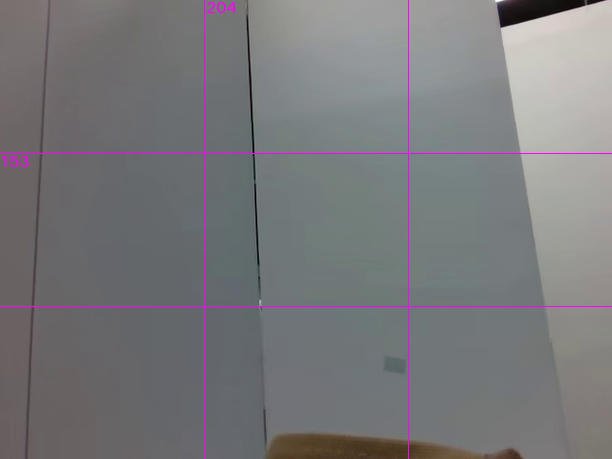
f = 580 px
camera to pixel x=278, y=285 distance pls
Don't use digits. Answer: eighty-seven centimetres
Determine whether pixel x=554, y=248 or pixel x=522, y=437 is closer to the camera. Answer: pixel x=522, y=437
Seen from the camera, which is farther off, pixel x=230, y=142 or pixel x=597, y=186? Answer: pixel x=597, y=186
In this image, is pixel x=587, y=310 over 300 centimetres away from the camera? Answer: no
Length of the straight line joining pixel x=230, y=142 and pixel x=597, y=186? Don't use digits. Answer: one hundred thirty-two centimetres
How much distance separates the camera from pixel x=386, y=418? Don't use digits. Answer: seventy-eight centimetres
